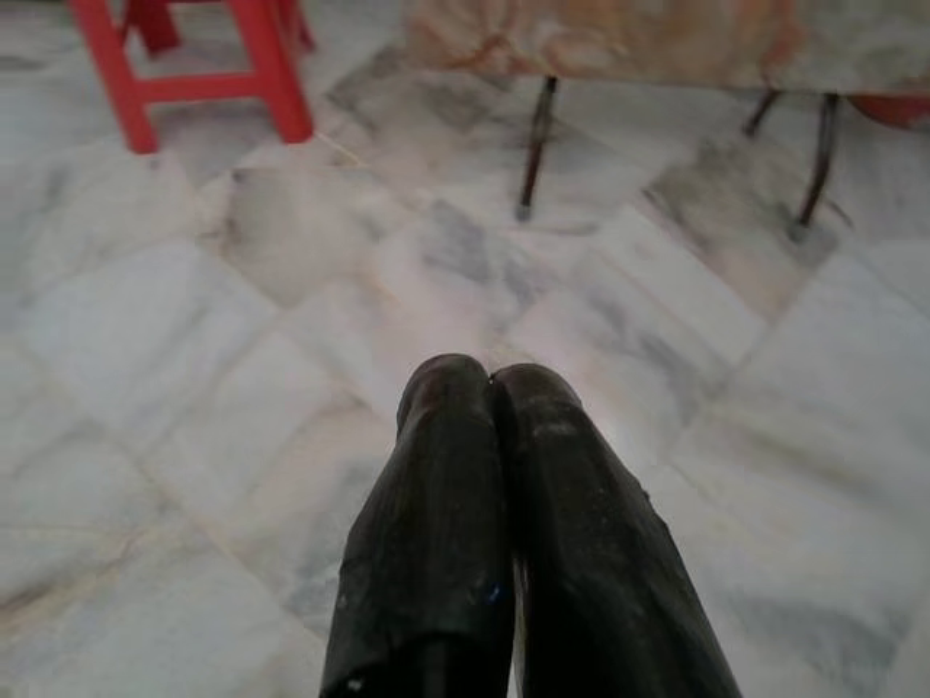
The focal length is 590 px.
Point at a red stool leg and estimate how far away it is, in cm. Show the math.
Location: (292, 112)
Edges: (258, 73), (291, 60)
Apparent span = √((291 − 258)² + (73 − 60)²) = 35 px
Physical span ≈ 6.1 cm
Distance from the camera = focal length × physical span / apparent span = 590 × 6.1 / 35 = 102.8 cm
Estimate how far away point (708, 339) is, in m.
0.878
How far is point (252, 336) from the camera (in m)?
0.871
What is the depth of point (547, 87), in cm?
87.8
